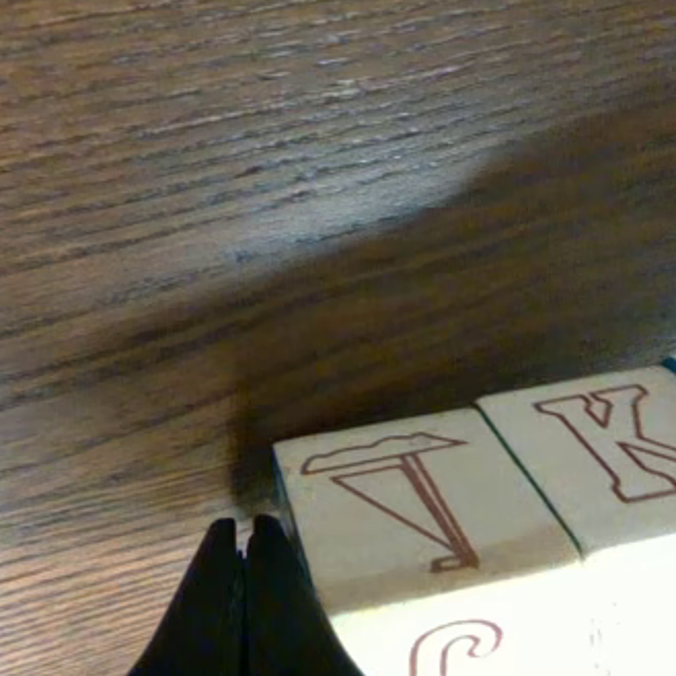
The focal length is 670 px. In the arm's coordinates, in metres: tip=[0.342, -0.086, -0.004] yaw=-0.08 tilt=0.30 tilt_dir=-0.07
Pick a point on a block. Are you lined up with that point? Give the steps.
Block: pixel (672, 496)
Going straight down, the gripper lands at: (231, 513)
Error right in the image ≈ 0.048 m
Error up in the image ≈ 0.017 m
Image right, in the arm's axes = (cos(yaw), sin(yaw)) = (cos(-0.08), sin(-0.08)) = (0.997, -0.080)
Image up, in the arm's axes = (-sin(yaw), cos(yaw)) = (0.080, 0.997)
Move = error right × image right + error up × image up = 0.048 × (0.997, -0.080) + 0.017 × (0.080, 0.997) = (0.049, 0.013) m
Target = tip + move = (0.342, -0.086) + (0.049, 0.013) = (0.391, -0.073) m
Distance to move = √(0.049² + 0.013²) = 0.051 m
Lined up (within 0.02 m)? 0.051 ≥ 0.02, so no
